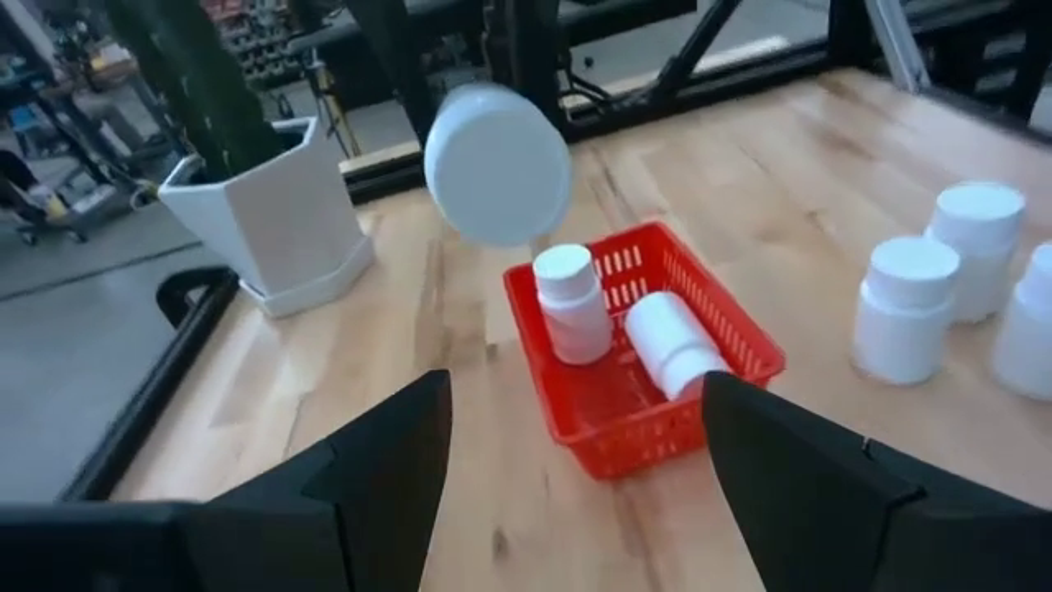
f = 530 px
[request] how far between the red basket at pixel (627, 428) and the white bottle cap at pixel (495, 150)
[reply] The distance is about 16.2 cm.
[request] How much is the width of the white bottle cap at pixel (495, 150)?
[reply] About 3.6 cm, judging by the image.
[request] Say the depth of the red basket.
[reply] I'd say 24.9 cm.
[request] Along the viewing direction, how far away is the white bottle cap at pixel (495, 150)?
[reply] Around 13.1 cm.
